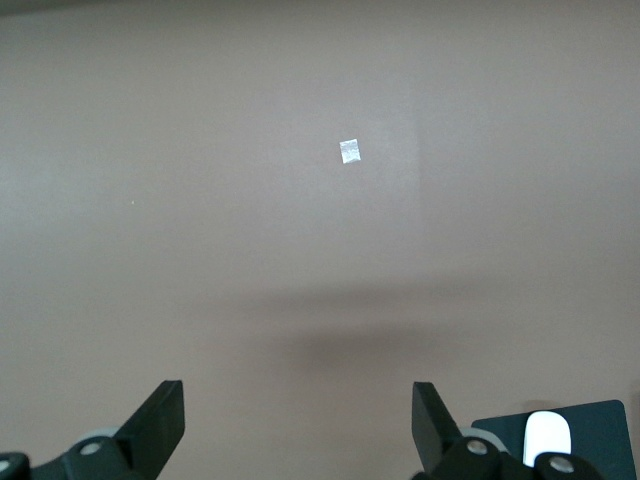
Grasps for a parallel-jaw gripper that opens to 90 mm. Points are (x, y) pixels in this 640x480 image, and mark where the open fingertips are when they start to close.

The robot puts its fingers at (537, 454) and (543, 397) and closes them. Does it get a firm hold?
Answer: Yes

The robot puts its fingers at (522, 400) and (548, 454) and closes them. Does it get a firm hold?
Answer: Yes

